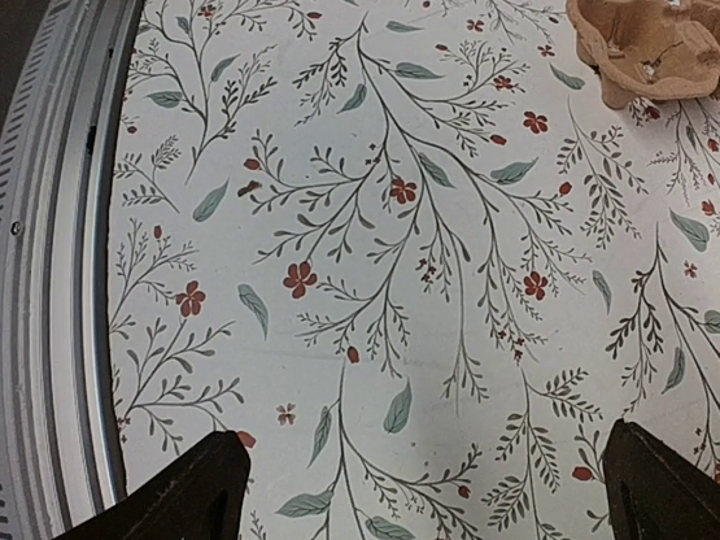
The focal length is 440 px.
- Please tell me how far I should go up or down in the gripper's frame to center on the brown cup carrier. Roughly is fine. Reply in plain English.
- Shift 9 cm up to line up.
- How far in front of the tool tip does the brown cup carrier sit along the approach axis, ignoring sideways offset? Roughly is fine. Reply in plain English.
- 25 cm.
- can u tell if the brown cup carrier is left or right of gripper
Reply in plain English.
- Right, judging by the image.
